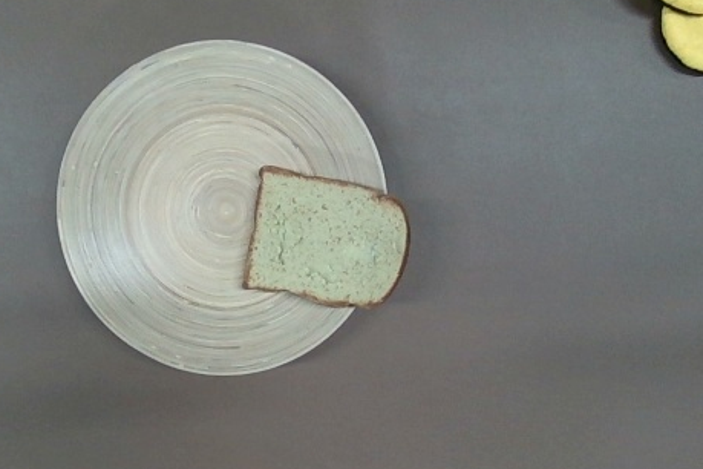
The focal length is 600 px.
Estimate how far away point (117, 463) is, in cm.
61.4
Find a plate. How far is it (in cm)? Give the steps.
Position in the image: (160, 210)
Endpoints: (173, 367), (256, 45)
Size in pixels = sqrt((256 - 173)^2 + (367 - 45)^2) = 333 px
True size: about 30.6 cm
Depth = focal length * true size / size in pixels = 600 * 30.6 / 333 = 55.1 cm
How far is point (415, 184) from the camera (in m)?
0.56
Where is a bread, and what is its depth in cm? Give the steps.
Position in the image: (328, 238)
Endpoints: (252, 227), (406, 257)
Size in pixels = sqrt((406 - 252)^2 + (257 - 227)^2) = 157 px
True size: about 14.1 cm
Depth = focal length * true size / size in pixels = 600 * 14.1 / 157 = 53.9 cm
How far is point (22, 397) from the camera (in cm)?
60.8
